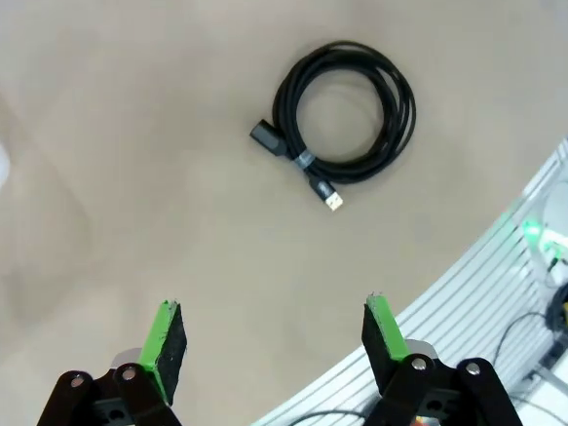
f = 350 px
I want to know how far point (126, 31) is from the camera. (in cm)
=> 25.8 centimeters
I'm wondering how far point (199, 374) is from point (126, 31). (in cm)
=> 32.8 centimeters
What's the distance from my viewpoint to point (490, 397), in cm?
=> 7.9 centimeters
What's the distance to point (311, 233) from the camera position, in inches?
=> 12.6 inches
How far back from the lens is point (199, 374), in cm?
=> 31.8 centimeters
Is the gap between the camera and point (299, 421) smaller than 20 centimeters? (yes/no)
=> no
